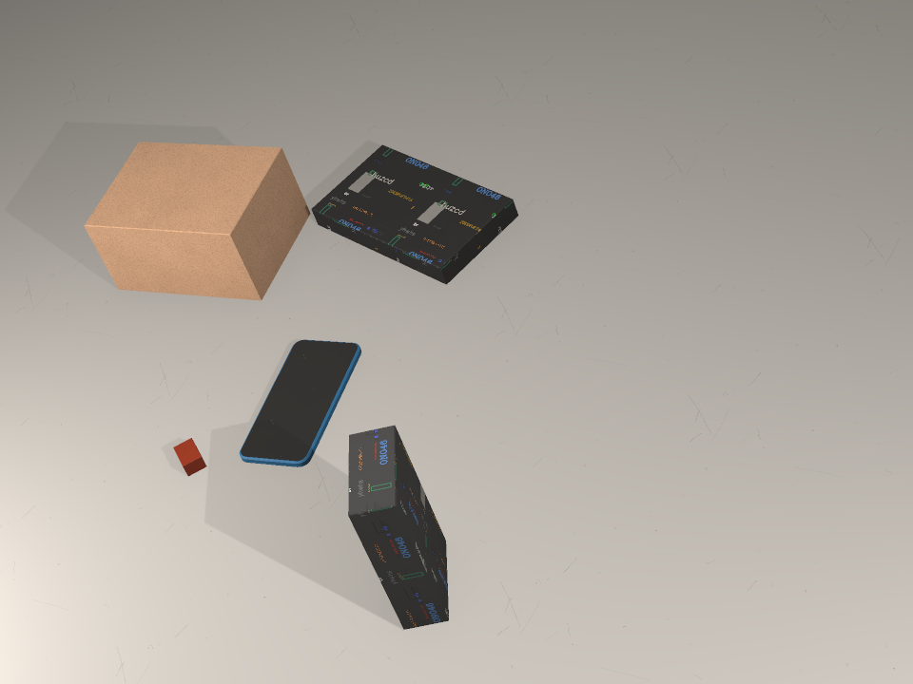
Along the depth axis, the spot at pixel (352, 311) lies beyond the box located at (398, 527) by 40 centimeters.
The block located at (189, 457) sits 194 centimeters from the camera.
Relative to the camera, the spot at pixel (409, 430) sits at a depth of 191 centimeters.
Looking through the camera, the spot at pixel (99, 394) is about 206 centimeters away.
Measured from the camera, the spot at pixel (449, 223) is 206 centimeters away.
As the crow flies, the box located at (398, 527) to the spot at pixel (99, 394) is 53 centimeters.
The 3D distance between the spot at pixel (409, 430) and the block located at (189, 457) comes to 21 centimeters.
